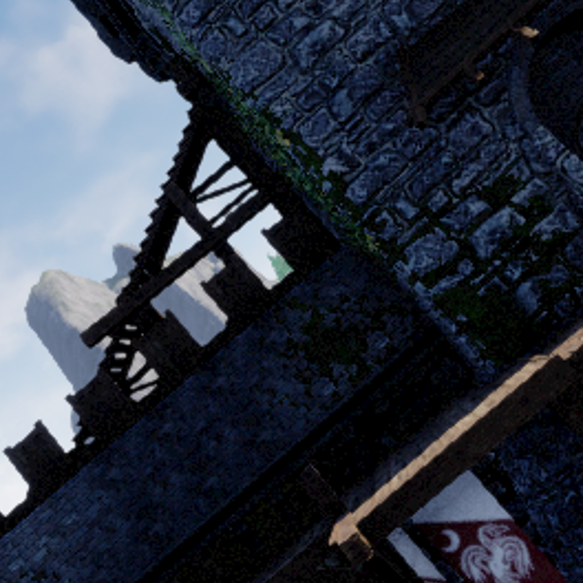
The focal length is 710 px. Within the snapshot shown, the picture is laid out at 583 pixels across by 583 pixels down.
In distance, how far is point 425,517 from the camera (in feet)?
33.0

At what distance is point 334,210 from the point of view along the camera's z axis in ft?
47.1

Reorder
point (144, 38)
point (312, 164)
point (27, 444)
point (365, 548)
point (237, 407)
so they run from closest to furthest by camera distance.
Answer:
point (365, 548) → point (312, 164) → point (237, 407) → point (27, 444) → point (144, 38)

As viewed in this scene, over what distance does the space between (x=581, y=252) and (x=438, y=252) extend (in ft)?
8.16

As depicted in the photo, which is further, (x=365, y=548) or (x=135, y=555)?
(x=135, y=555)

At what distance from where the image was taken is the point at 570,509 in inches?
451

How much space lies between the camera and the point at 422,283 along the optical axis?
43.4 ft

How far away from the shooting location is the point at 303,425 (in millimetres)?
14842

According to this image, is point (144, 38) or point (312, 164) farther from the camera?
point (144, 38)

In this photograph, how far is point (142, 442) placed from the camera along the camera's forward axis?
588 inches

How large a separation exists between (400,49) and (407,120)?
142 cm

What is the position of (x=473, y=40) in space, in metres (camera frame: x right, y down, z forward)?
(3.22, -4.43, 13.02)

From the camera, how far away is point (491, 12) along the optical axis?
1320cm

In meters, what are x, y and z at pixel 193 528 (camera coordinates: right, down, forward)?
(-2.08, 5.01, 14.50)

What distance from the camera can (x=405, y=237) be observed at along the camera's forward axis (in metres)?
13.3

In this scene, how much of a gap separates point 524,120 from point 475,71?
4.44 ft

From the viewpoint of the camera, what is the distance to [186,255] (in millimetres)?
17114

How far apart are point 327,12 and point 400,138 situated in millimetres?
2891

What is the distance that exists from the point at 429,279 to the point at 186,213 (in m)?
6.84

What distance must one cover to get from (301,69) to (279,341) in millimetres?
5524

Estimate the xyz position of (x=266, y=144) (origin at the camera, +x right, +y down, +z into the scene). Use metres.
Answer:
(-0.56, -3.01, 14.86)

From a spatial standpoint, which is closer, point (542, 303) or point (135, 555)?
point (542, 303)

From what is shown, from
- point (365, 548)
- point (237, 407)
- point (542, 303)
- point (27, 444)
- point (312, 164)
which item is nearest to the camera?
point (365, 548)
